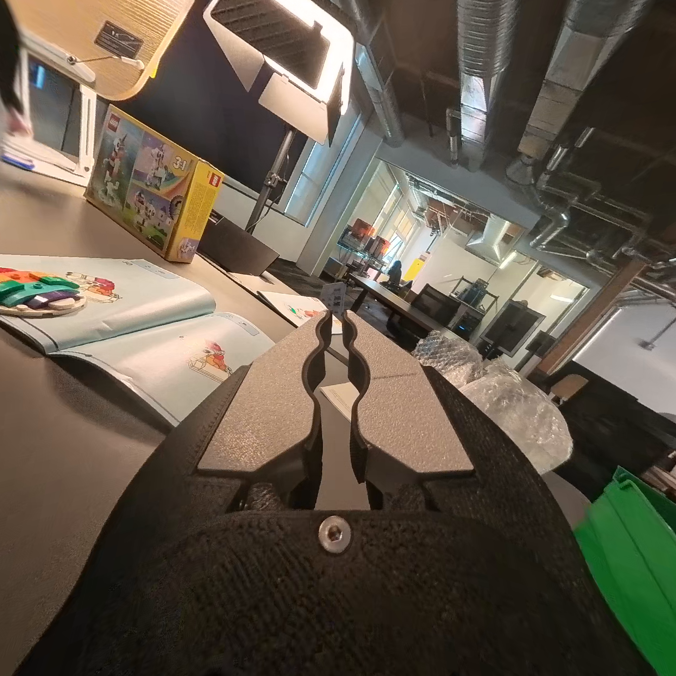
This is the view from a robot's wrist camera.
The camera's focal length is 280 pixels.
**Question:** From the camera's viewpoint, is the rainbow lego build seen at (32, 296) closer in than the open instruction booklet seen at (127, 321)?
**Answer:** yes

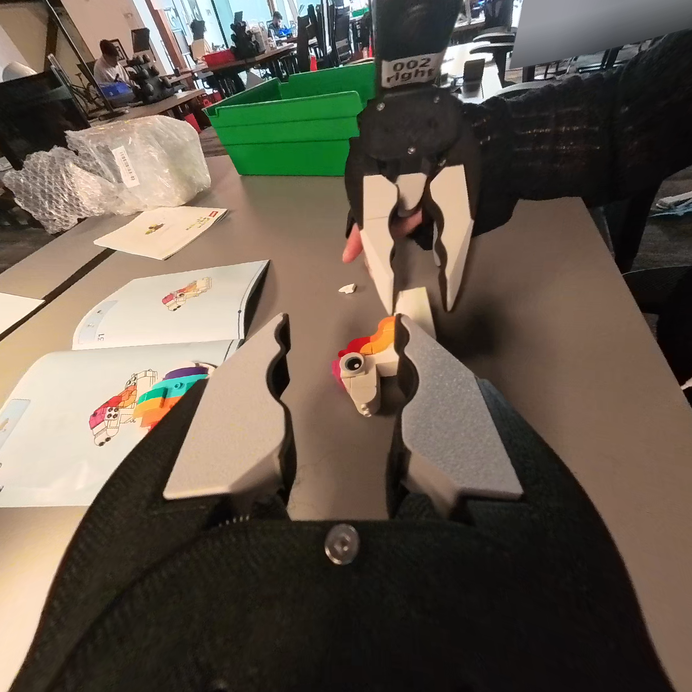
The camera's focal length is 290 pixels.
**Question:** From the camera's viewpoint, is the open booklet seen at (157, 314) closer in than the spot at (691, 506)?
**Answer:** no

